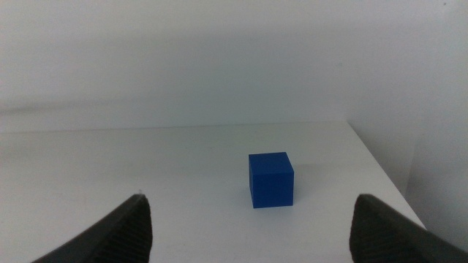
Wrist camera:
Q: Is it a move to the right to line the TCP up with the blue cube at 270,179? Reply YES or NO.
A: YES
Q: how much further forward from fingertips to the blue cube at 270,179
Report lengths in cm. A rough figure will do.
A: 25 cm or so.
